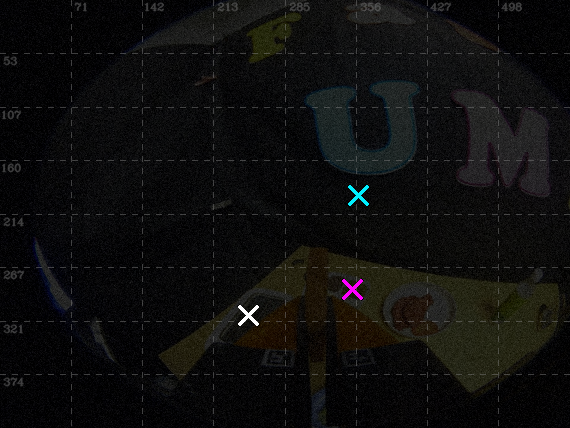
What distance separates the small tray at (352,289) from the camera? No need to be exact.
493 millimeters
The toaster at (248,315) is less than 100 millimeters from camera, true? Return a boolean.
false
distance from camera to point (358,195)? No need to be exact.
577 millimeters
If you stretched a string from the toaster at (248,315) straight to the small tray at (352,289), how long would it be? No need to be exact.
312 millimeters
